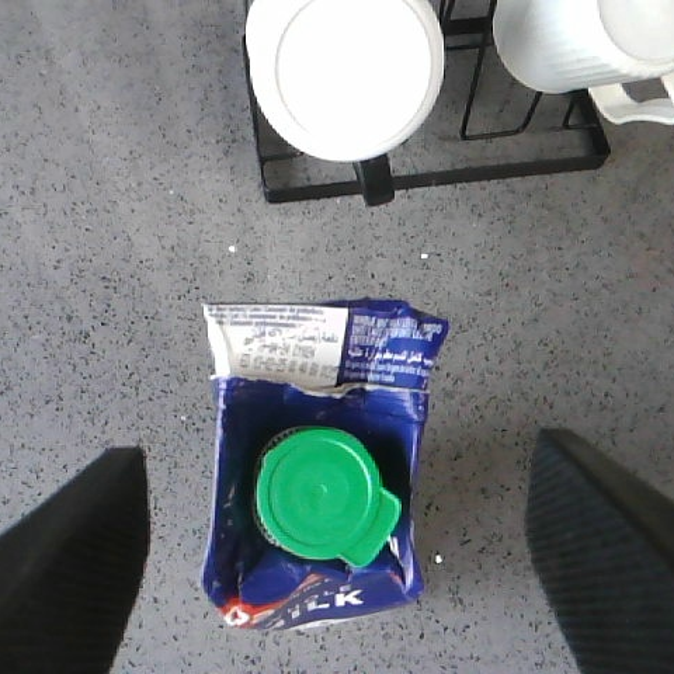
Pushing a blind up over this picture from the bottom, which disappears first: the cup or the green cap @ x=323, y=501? the green cap
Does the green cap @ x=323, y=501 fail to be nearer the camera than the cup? no
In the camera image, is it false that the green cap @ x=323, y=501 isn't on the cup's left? yes
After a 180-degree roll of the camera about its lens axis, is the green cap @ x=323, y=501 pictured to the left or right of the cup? right
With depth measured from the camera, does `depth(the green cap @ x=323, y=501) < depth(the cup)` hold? yes
